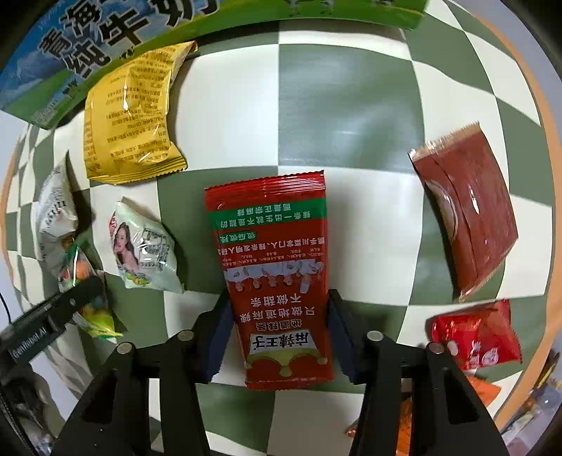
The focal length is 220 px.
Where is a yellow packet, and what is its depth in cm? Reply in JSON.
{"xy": [130, 119], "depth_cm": 8.8}
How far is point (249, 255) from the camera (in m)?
0.096
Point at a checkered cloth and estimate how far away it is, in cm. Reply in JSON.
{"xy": [344, 105], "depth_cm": 9.2}
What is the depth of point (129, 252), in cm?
10.4
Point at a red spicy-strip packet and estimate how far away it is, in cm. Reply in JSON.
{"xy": [274, 253], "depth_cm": 9.5}
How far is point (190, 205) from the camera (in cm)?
11.6
